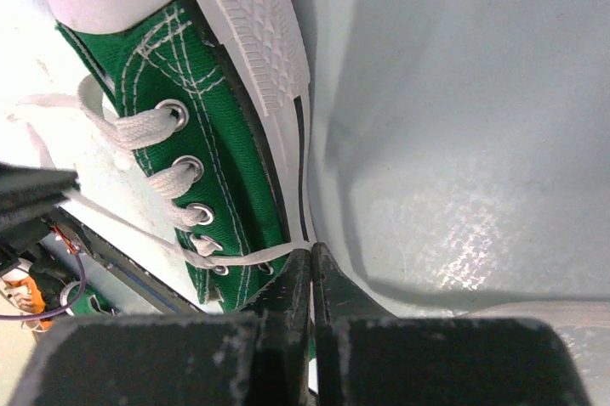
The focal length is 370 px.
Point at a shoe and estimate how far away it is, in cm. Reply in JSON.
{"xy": [196, 63], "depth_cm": 8.9}
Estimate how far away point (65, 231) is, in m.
0.52
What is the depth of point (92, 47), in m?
0.09
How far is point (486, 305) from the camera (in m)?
0.15
